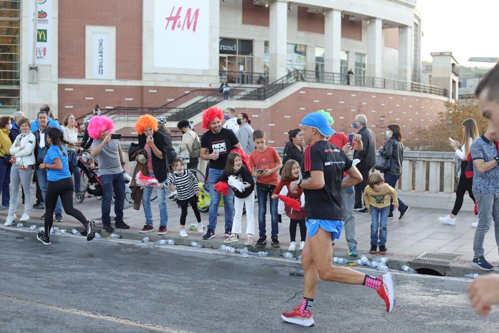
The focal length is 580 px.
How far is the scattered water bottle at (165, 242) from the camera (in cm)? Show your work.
Edges: (154, 242), (174, 242)
Real size ≈ 35.8 cm
Apparent size = 174 - 154 = 20 px
Depth = focal length × real size / apparent size = 580 × 35.8 / 20 = 1038.2 cm
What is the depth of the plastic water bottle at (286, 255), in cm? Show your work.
Edges: (280, 255), (293, 255)
Real size ≈ 20.1 cm
Apparent size = 293 - 280 = 13 px
Depth = focal length × real size / apparent size = 580 × 20.1 / 13 = 896.8 cm
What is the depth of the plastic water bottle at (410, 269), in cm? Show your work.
Edges: (400, 267), (417, 272)
Real size ≈ 24.1 cm
Apparent size = √((417 - 400)² + (272 - 267)²) = 18 px
Depth = focal length × real size / apparent size = 580 × 24.1 / 18 = 776.6 cm
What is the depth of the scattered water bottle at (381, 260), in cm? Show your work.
Edges: (372, 258), (388, 261)
Real size ≈ 22.7 cm
Apparent size = √((388 - 372)² + (261 - 258)²) = 16 px
Depth = focal length × real size / apparent size = 580 × 22.7 / 16 = 822.9 cm
